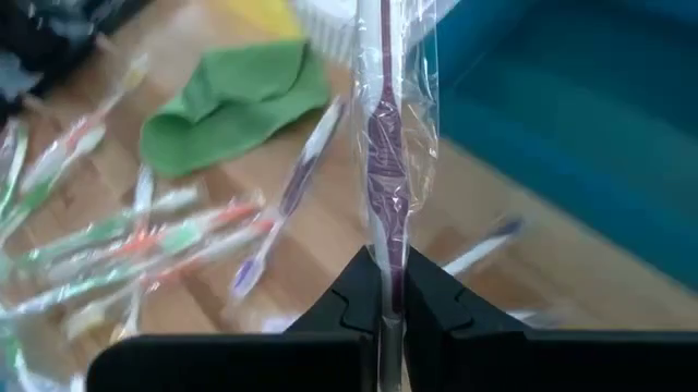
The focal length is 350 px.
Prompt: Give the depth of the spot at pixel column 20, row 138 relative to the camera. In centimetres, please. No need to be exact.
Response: About 38 centimetres.

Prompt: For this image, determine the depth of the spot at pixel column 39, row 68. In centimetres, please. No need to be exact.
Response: About 40 centimetres.

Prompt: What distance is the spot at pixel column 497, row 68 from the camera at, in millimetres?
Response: About 288 millimetres.

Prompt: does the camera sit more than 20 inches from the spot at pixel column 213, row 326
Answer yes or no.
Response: No.

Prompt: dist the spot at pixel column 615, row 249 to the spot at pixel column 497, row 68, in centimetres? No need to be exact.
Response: About 16 centimetres.

